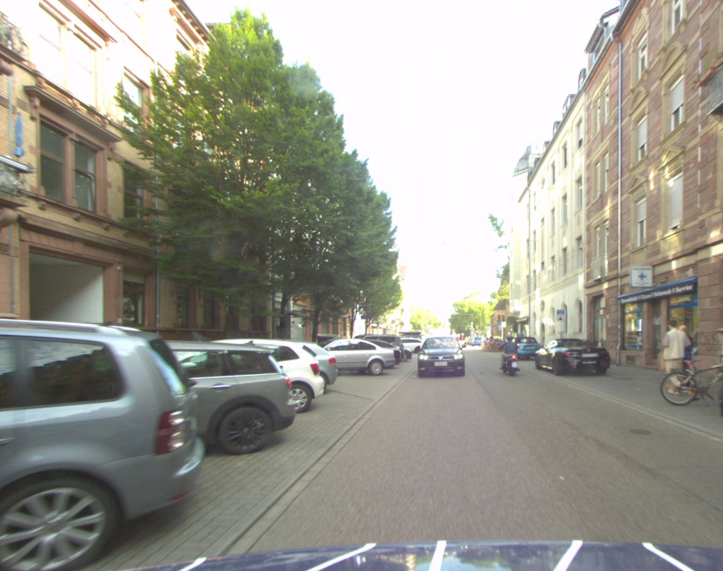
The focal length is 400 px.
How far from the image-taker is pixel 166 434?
3194 millimetres

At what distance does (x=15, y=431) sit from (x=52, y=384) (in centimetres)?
33

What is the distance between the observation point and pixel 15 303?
13.3 m

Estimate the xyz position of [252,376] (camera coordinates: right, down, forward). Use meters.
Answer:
(-1.37, 1.24, 5.67)

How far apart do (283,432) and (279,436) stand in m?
0.12

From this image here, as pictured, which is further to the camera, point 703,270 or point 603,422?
point 703,270

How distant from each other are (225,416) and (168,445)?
2568 millimetres

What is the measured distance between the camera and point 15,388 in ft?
9.96

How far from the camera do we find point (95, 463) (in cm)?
293

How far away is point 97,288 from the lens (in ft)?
54.7

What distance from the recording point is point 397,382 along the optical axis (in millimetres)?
14492

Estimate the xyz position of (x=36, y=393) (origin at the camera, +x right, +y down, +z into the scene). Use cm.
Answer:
(-200, 72, 296)

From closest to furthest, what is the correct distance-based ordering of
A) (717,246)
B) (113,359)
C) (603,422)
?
(113,359)
(603,422)
(717,246)

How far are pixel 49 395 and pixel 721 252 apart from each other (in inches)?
553

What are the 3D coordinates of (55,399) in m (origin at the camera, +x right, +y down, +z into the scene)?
(-1.89, 0.76, 2.96)

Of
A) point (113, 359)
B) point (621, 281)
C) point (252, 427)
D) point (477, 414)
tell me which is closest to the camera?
point (113, 359)

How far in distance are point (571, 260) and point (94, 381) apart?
2585 centimetres

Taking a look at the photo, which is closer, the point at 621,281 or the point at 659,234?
the point at 659,234

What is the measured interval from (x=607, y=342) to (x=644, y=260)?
4.70m

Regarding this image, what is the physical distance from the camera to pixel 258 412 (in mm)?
5396

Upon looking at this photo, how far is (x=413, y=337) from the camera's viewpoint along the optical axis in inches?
1494

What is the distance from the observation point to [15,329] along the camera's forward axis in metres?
13.3

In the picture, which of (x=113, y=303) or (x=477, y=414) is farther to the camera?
(x=113, y=303)
